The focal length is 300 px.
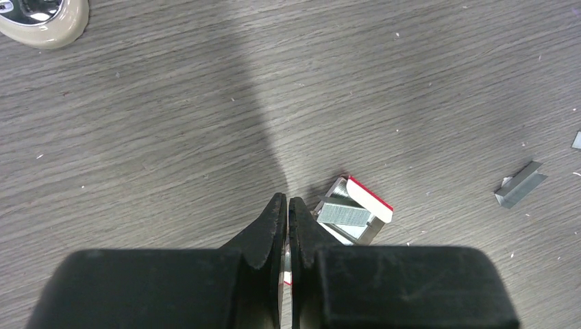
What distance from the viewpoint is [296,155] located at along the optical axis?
0.537 ft

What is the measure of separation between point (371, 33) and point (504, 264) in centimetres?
20.1

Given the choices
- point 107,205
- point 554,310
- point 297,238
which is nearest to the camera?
point 297,238

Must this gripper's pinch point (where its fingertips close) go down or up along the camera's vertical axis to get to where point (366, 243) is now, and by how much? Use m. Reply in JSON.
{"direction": "down", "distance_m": 0.030}

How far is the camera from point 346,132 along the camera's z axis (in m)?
0.17

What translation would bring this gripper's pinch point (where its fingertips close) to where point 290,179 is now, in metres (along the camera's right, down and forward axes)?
(0.002, -0.010, 0.017)

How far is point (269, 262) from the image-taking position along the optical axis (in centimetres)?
6.8

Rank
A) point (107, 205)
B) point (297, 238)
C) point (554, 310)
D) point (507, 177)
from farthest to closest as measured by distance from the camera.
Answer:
point (554, 310) → point (507, 177) → point (107, 205) → point (297, 238)

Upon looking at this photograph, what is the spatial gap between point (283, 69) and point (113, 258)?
133 millimetres

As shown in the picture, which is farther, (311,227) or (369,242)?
(369,242)

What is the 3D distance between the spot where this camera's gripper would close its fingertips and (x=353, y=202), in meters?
0.04

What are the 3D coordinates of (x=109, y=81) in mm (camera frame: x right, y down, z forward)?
(-83, -39, 134)

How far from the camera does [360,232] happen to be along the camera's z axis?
0.18 metres

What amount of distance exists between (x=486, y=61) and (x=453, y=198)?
3.45 inches

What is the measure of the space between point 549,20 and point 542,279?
0.20 m

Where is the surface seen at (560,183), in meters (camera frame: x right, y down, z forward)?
(0.200, 0.012, 0.216)

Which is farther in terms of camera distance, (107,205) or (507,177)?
(507,177)

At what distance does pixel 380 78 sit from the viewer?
16.4 centimetres

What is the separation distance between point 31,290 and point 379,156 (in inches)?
7.82

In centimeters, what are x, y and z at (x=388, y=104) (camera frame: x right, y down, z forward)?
(5.6, -3.5, 16.9)

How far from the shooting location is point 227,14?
0.14m

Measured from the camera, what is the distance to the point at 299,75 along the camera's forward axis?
0.15 meters

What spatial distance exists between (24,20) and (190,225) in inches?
4.41

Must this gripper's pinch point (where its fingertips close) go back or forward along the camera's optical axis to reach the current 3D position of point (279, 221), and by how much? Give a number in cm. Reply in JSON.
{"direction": "back", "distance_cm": 4.3}

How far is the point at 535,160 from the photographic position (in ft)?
0.67

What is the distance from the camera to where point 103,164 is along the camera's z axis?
142 mm
